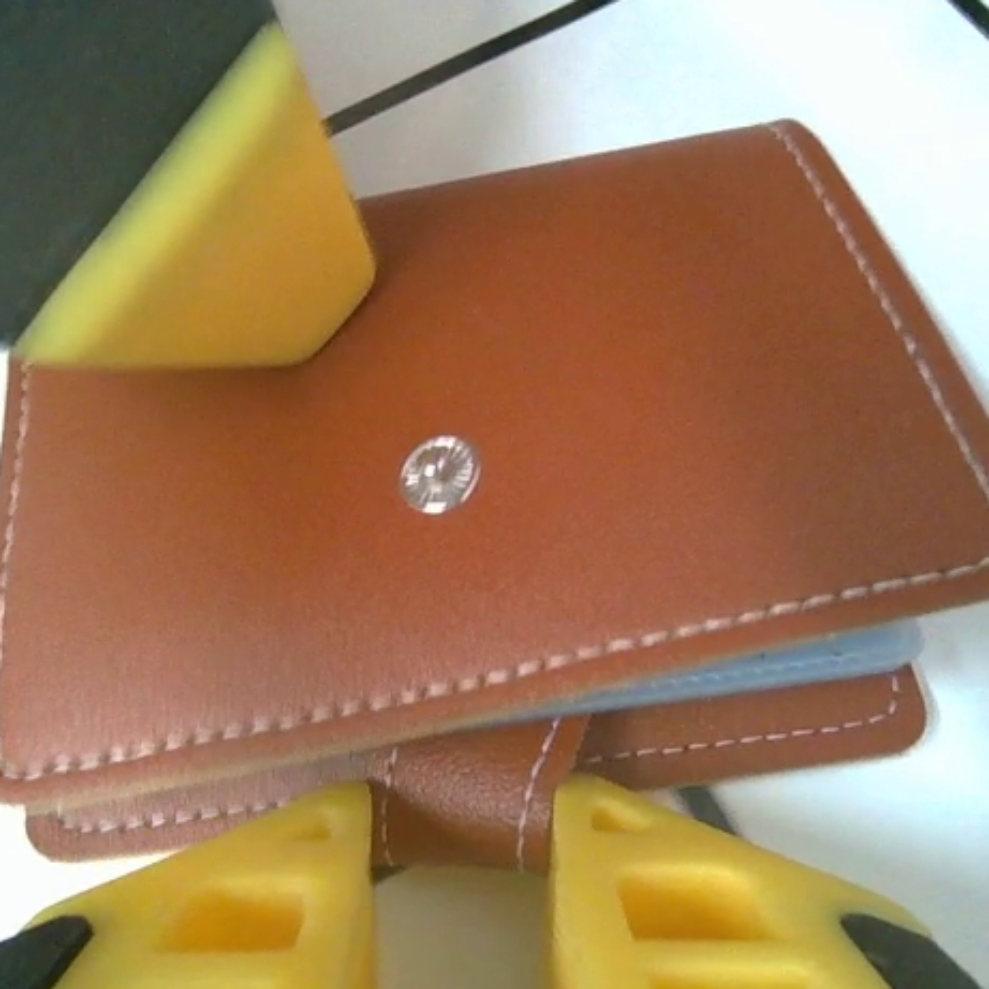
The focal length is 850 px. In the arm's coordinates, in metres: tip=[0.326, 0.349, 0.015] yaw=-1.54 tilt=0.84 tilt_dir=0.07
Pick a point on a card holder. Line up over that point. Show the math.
Card holder: at (736, 455)
Spot straight below the gripper: (462, 832)
Offset right in the image ≈ 0.029 m
Offset up in the image ≈ 0.033 m
Image right, in the arm's axes = (cos(yaw), sin(yaw)) = (cos(-1.54), sin(-1.54)) = (0.031, -1.000)
Image up, in the arm's axes = (-sin(yaw), cos(yaw)) = (1.000, 0.031)
Move = offset right * image right + offset up * image up = 0.029 * (0.031, -1.000) + 0.033 * (1.000, 0.031) = (0.034, -0.028) m
New position = tip + move = (0.326, 0.349) + (0.034, -0.028) = (0.360, 0.321) m
Distance to move = sqrt(0.034^2 + (-0.028)^2) = 0.044 m
Lined up before the move (within 0.02 m)? 0.044 >= 0.02, so no
